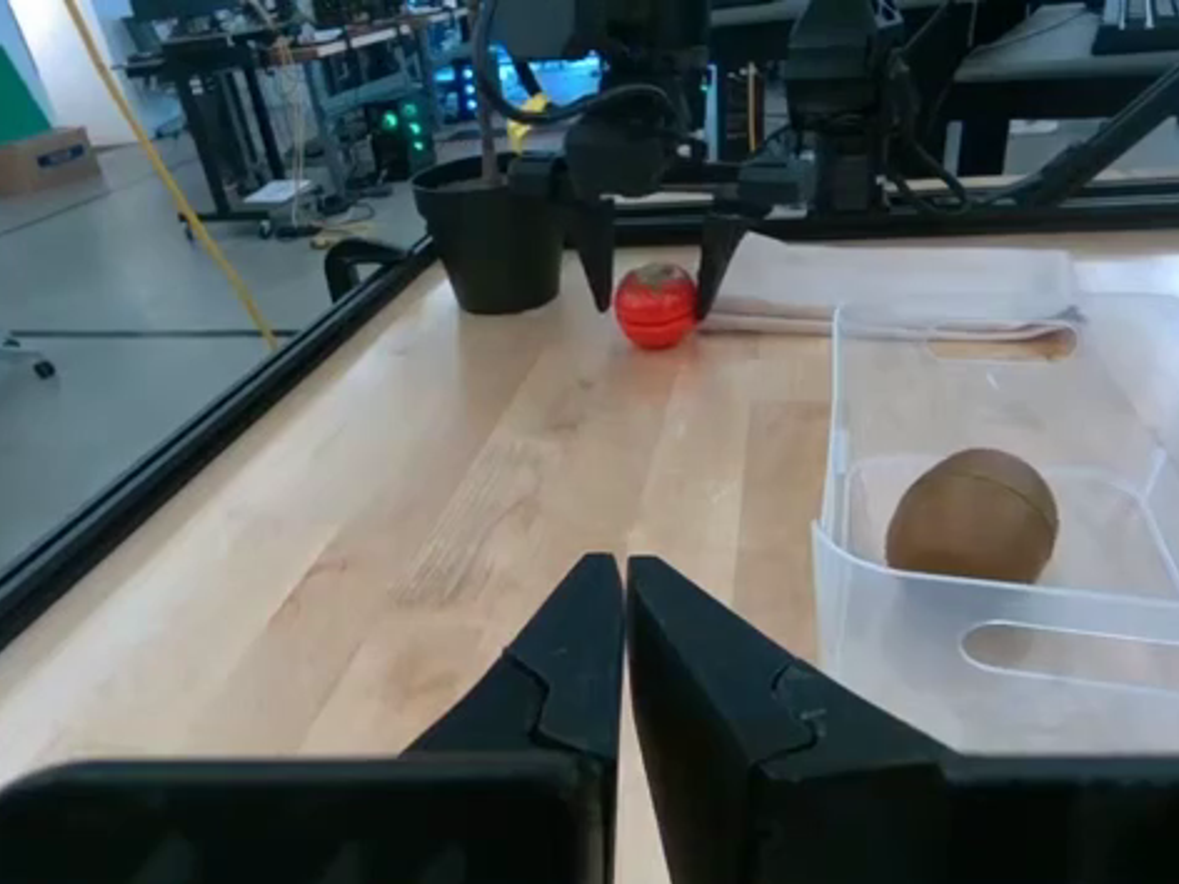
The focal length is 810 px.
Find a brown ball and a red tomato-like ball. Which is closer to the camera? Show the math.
Brown ball: at (972, 528), depth ≈ 27.2 cm
Red tomato-like ball: at (655, 298), depth ≈ 50.3 cm
Compare the depths: 27.2 < 50.3
Closer: brown ball
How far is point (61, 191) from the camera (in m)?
5.376
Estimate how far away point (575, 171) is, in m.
0.434
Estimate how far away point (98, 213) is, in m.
4.995
